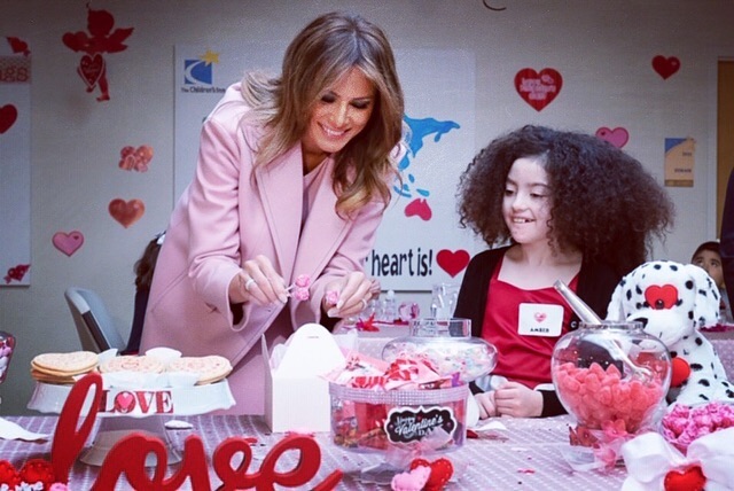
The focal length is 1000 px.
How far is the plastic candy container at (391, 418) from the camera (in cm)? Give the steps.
Endpoints: (330, 417), (466, 418)
Actual span ≈ 15.8 cm
Apparent span = √((466 − 330)² + (418 − 417)²) = 136 px
Depth = focal length × actual span / apparent span = 1000 × 15.8 / 136 = 116.2 cm
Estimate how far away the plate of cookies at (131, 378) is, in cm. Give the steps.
Endpoints: (27, 405), (234, 400)
Actual span ≈ 26.5 cm
Apparent span = √((234 − 27)² + (405 − 400)²) = 207 px
Depth = focal length × actual span / apparent span = 1000 × 26.5 / 207 = 128.0 cm
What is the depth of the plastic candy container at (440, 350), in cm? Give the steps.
Endpoints: (388, 342), (492, 370)
Actual span ≈ 16.4 cm
Apparent span = √((492 − 388)² + (370 − 342)²) = 108 px
Depth = focal length × actual span / apparent span = 1000 × 16.4 / 108 = 151.9 cm
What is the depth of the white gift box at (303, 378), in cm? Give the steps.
Endpoints: (305, 324), (305, 433)
Actual span ≈ 16.4 cm
Apparent span = 433 − 324 = 109 px
Depth = focal length × actual span / apparent span = 1000 × 16.4 / 109 = 150.5 cm
